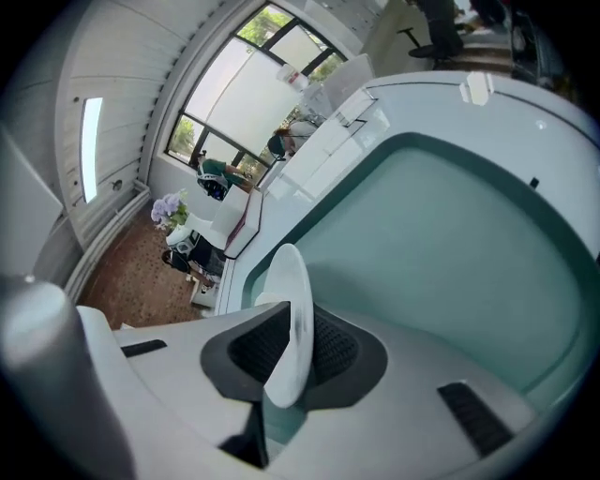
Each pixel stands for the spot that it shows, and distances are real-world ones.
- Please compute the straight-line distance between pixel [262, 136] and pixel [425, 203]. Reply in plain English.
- As the crow flies, pixel [262, 136] to pixel [425, 203] is 3.123 m.
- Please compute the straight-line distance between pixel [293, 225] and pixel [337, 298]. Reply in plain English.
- As the crow flies, pixel [293, 225] to pixel [337, 298] is 0.121 m.
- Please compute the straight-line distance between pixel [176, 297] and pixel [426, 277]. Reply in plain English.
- As the crow flies, pixel [176, 297] to pixel [426, 277] is 3.196 m.
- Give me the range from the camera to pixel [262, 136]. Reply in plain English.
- The distance between the lens and pixel [262, 136] is 2.388 m.
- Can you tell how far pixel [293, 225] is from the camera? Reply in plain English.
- In this image, the depth of pixel [293, 225] is roughly 0.209 m.
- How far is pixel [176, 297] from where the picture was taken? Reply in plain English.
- From the lens, pixel [176, 297] is about 2.005 m away.
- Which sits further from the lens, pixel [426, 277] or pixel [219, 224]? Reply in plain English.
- Comparing pixel [426, 277] and pixel [219, 224], the more distant object is pixel [219, 224].
